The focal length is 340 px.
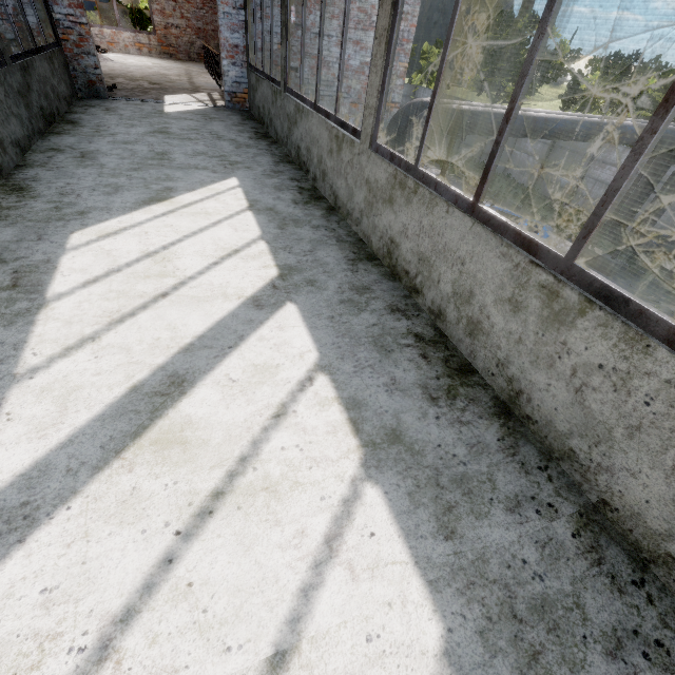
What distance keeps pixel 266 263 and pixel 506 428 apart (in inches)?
87.5

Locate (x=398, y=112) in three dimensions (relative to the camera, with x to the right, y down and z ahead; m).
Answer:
(1.50, -5.55, 8.32)

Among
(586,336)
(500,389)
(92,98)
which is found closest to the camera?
(586,336)

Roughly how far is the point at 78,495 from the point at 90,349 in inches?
35.9

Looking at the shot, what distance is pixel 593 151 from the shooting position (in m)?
19.2

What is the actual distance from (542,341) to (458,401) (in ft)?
1.86

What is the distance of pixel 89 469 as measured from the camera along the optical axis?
4.86 feet

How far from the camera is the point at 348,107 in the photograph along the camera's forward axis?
8812 mm

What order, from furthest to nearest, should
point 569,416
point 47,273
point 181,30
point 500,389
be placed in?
point 181,30
point 47,273
point 500,389
point 569,416

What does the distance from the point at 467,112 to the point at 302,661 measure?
9.75m

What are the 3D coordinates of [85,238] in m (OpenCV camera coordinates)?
(-2.16, -0.85, 2.90)

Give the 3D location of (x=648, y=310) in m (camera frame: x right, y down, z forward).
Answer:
(1.23, -0.11, 1.34)

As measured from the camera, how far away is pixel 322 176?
170 inches

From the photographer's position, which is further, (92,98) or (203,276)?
(92,98)

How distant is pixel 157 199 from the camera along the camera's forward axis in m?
3.66

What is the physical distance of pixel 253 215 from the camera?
3648 mm

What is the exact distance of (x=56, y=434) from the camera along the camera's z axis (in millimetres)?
1584

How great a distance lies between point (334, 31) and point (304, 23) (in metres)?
4.65

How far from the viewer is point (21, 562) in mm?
1215

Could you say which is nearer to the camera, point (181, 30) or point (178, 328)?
point (178, 328)

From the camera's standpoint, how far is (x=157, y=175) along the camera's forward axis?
420cm

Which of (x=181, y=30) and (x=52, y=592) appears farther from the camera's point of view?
(x=181, y=30)

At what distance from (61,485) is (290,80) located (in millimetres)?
9408
